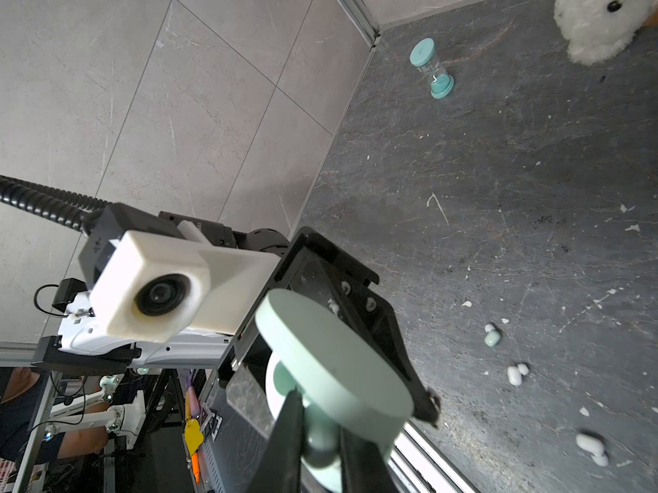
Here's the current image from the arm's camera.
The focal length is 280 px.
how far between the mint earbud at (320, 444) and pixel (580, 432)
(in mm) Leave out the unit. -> 392
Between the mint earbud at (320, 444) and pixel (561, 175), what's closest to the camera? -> mint earbud at (320, 444)
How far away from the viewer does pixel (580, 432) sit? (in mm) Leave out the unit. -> 311
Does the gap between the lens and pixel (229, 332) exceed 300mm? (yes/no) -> No
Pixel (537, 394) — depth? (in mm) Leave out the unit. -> 343
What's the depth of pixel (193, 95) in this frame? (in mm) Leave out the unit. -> 605
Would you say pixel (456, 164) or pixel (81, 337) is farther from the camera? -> pixel (456, 164)
